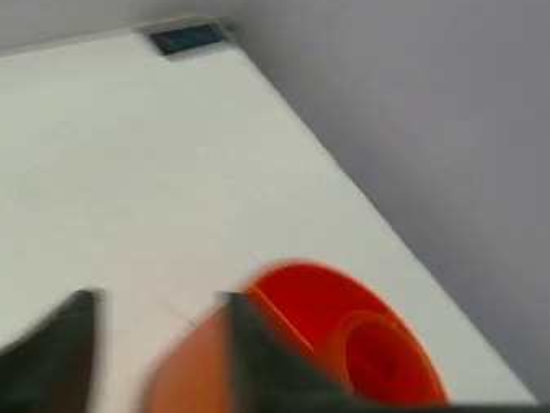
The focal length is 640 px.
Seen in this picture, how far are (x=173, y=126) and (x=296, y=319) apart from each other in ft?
0.618

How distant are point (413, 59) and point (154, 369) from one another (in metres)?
0.402

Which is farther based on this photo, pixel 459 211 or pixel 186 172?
pixel 459 211

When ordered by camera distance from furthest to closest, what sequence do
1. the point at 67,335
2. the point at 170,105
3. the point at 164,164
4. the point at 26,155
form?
the point at 170,105 → the point at 164,164 → the point at 26,155 → the point at 67,335

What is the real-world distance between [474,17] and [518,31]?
0.039 metres

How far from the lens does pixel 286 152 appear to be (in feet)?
1.887

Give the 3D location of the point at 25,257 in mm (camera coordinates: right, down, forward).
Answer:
(-140, 28, 345)

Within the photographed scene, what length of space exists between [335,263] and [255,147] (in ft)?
0.386

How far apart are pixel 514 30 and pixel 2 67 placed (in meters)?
0.420

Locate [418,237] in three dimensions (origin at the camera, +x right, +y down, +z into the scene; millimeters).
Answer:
(143, 32, 675)

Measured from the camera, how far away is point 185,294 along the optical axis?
1.335 feet

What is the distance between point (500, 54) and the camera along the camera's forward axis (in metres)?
0.589

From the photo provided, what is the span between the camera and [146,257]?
15.85 inches

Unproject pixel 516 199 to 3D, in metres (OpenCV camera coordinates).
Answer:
(0.218, -0.005, 0.620)

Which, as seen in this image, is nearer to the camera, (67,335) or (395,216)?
(67,335)

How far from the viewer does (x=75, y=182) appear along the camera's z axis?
1.309ft

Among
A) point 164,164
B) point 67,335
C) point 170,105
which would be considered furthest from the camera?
point 170,105

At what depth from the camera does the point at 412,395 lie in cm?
32.2

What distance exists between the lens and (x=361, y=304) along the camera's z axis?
376 mm

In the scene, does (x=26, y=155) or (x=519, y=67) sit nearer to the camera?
(x=26, y=155)

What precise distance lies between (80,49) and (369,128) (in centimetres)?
31.0

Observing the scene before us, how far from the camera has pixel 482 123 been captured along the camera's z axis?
613 mm

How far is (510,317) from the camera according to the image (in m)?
0.655
